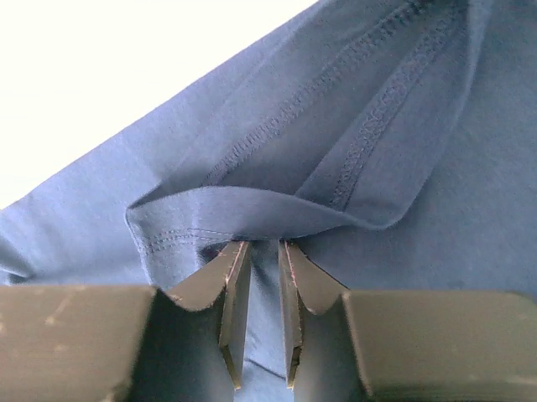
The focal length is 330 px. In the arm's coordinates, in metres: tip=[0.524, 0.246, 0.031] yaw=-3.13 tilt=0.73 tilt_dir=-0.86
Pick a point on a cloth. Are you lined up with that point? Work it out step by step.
Cloth: pixel (366, 134)
Where the gripper would land if lowered vertically: (263, 240)
Gap right in the image ~ 0.041 m
Gap up in the image ~ 0.051 m
Image right, in the arm's axes = (cos(yaw), sin(yaw)) = (cos(-3.13), sin(-3.13)) = (-1.000, -0.012)
Image up, in the arm's axes = (-sin(yaw), cos(yaw)) = (0.012, -1.000)
Move = gap right * image right + gap up * image up = 0.041 * (-1.000, -0.012) + 0.051 * (0.012, -1.000) = (-0.040, -0.051) m
Target = tip + move = (0.524, 0.246) + (-0.040, -0.051) = (0.484, 0.195) m
Length of the move = sqrt((-0.040)**2 + (-0.051)**2) = 0.065 m
Lined up (within 0.02 m)? 0.065 >= 0.02, so no
